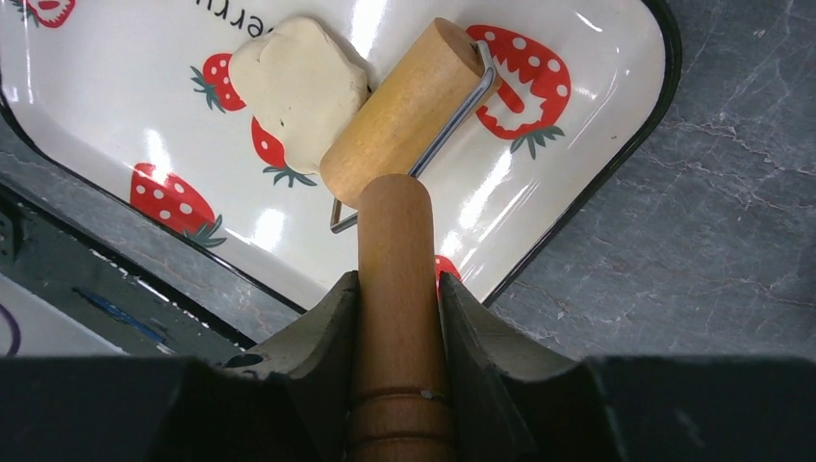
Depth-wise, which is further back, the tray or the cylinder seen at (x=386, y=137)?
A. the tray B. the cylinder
A
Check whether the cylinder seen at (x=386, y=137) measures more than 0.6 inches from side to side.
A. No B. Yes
B
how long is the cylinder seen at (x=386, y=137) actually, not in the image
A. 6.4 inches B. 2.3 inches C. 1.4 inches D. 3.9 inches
D
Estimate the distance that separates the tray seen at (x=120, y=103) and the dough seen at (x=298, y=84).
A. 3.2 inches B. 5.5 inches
B
